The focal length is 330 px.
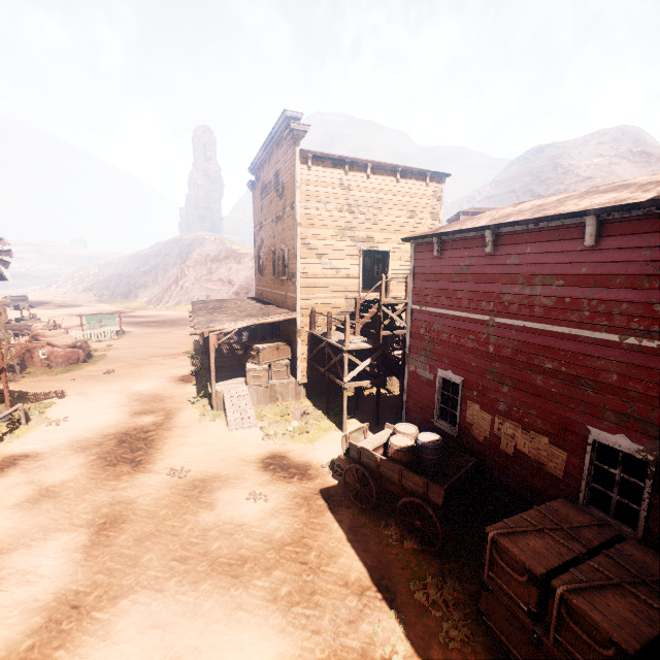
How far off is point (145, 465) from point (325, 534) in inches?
249

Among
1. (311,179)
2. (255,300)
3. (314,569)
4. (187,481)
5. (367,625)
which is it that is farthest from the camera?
(255,300)

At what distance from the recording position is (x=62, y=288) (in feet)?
225

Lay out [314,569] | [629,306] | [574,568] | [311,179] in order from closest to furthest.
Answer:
[574,568] → [629,306] → [314,569] → [311,179]

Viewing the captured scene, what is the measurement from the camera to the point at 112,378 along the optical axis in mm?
18703

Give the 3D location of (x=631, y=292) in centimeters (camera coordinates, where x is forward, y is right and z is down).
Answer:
(532, 486, -61)

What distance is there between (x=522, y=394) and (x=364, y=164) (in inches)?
490

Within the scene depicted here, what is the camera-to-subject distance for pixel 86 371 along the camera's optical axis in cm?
2006

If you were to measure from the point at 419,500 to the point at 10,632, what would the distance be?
25.2 ft

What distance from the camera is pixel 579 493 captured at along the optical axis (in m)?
6.24

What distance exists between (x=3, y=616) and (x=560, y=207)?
12.8 metres

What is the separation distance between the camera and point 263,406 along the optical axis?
14.9m

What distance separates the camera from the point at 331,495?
9.12m

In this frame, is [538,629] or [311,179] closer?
[538,629]

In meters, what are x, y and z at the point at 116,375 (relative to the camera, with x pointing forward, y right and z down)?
(19.27, -12.49, 2.68)

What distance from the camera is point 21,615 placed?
5875mm

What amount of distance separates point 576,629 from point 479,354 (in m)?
5.14

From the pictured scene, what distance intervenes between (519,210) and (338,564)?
351 inches

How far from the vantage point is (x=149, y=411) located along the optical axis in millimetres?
14422

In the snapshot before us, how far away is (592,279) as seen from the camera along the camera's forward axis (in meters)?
5.82

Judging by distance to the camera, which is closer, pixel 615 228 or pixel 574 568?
pixel 574 568

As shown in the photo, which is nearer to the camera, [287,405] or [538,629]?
[538,629]

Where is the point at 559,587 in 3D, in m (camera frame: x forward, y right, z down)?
(4.58, 3.19, 3.57)
